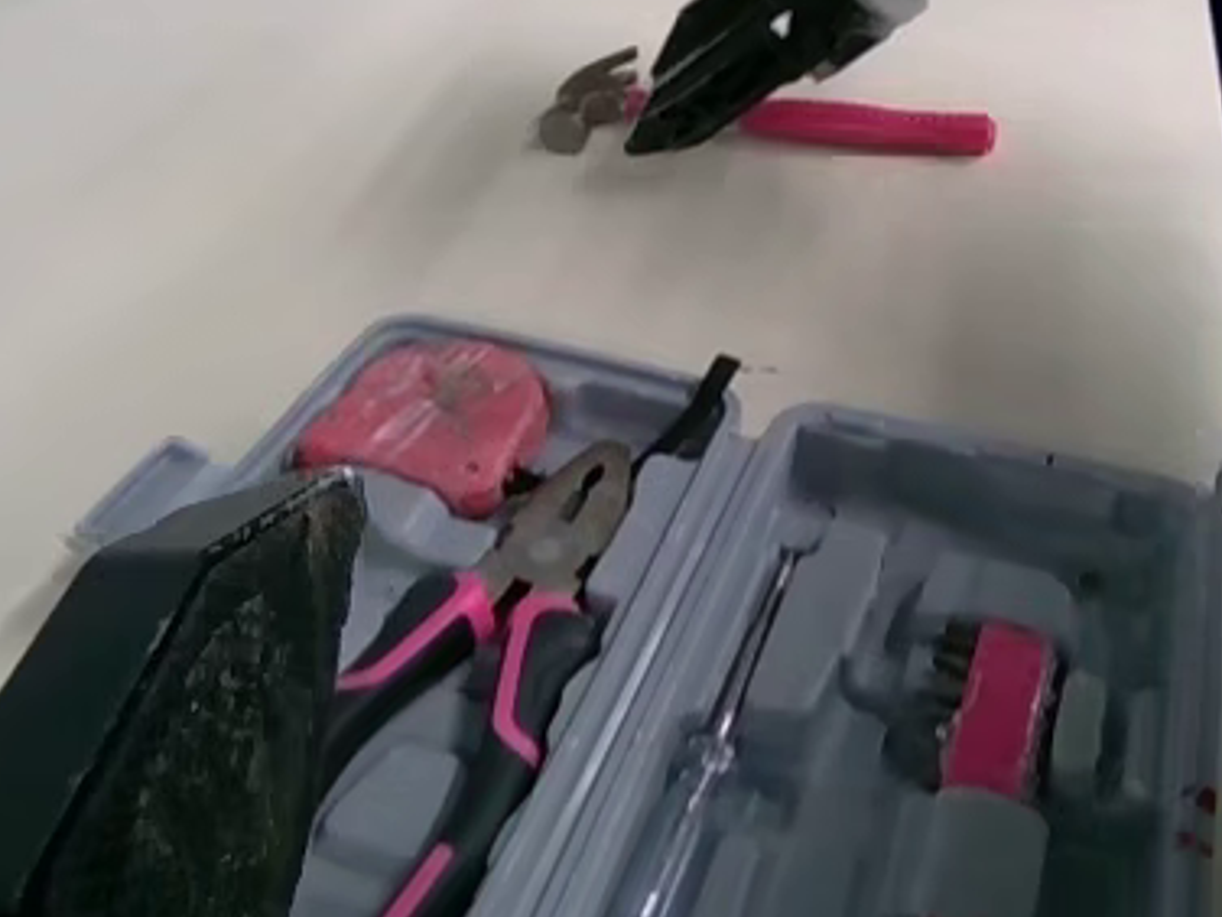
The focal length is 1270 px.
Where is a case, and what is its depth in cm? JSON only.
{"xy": [924, 525], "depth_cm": 31.5}
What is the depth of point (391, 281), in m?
0.420
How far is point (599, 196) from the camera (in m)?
0.462
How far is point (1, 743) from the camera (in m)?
0.061
